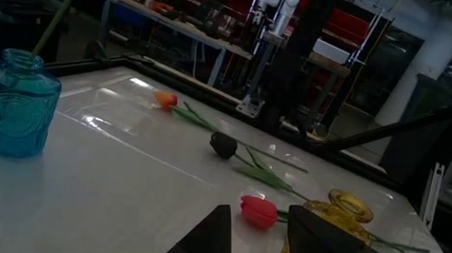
Q: Is the red flower at x=259, y=210 less than 30 inches from where the fingers end?
A: yes
